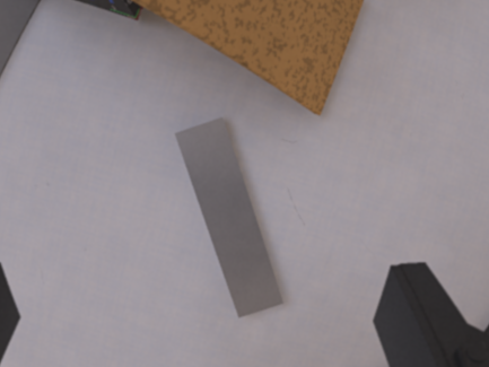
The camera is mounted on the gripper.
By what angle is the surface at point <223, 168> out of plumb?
90 degrees
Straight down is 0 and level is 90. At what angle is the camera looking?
7 degrees
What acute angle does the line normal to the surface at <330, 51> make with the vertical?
46 degrees
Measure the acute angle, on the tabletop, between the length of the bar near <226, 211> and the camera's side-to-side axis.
72 degrees
